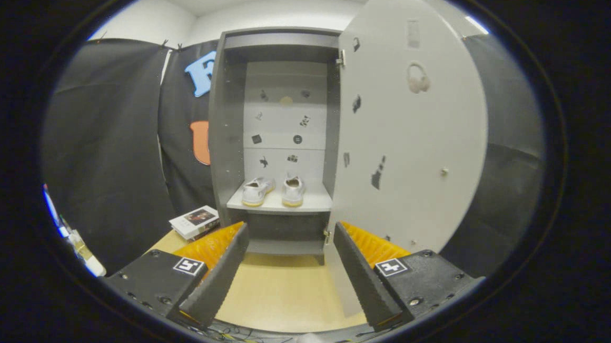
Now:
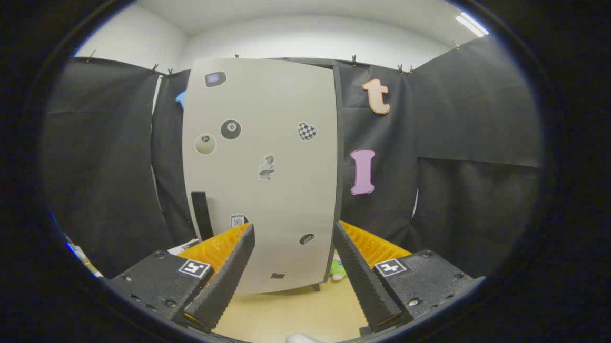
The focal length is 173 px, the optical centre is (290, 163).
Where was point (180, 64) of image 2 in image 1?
[189, 40]
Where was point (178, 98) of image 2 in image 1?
[187, 69]
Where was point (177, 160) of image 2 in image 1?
[184, 127]
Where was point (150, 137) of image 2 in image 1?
[158, 107]
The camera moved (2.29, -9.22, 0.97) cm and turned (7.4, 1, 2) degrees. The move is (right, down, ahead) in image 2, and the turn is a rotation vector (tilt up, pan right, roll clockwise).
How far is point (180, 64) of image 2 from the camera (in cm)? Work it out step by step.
Match in image 1: (189, 40)
Lens distortion: too large to triangulate
Depth ≈ 105.3 cm
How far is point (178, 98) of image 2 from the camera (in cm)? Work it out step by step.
Match in image 1: (187, 69)
Lens distortion: too large to triangulate
Depth ≈ 95.9 cm
